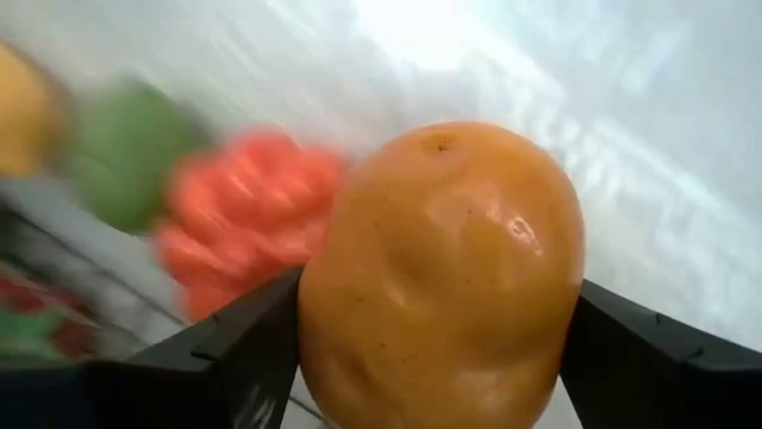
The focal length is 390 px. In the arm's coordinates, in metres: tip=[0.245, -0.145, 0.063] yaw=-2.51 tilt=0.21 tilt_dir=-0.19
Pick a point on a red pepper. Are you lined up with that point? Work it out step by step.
Red pepper: at (238, 227)
Spot straight below the gripper: (422, 281)
Offset right in the image ≈ -0.065 m
Offset up in the image ≈ 0.009 m
Image right, in the arm's axes = (cos(yaw), sin(yaw)) = (cos(-2.51), sin(-2.51)) = (-0.807, -0.590)
Image up, in the arm's axes = (-sin(yaw), cos(yaw)) = (0.590, -0.807)
Move = offset right · image right + offset up · image up = -0.065 · (-0.807, -0.590) + 0.009 · (0.590, -0.807) = (0.058, 0.031) m
New position = tip + move = (0.245, -0.145) + (0.058, 0.031) = (0.303, -0.114) m
Length of the move = √(0.058² + 0.031²) = 0.066 m
Lined up (within 0.02 m)? 0.066 ≥ 0.02, so no
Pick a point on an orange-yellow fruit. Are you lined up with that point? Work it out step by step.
Orange-yellow fruit: at (441, 274)
Spot straight below the gripper: (422, 281)
Offset right in the image ≈ 0.005 m
Offset up in the image ≈ 0.015 m
Image right, in the arm's axes = (cos(yaw), sin(yaw)) = (cos(-2.51), sin(-2.51)) = (-0.807, -0.590)
Image up, in the arm's axes = (-sin(yaw), cos(yaw)) = (0.590, -0.807)
Move = offset right · image right + offset up · image up = 0.005 · (-0.807, -0.590) + 0.015 · (0.590, -0.807) = (0.005, -0.015) m
New position = tip + move = (0.245, -0.145) + (0.005, -0.015) = (0.250, -0.160) m
Length of the move = √(0.005² + (-0.015)²) = 0.016 m
Lined up (within 0.02 m)? 0.016 < 0.02, so yes
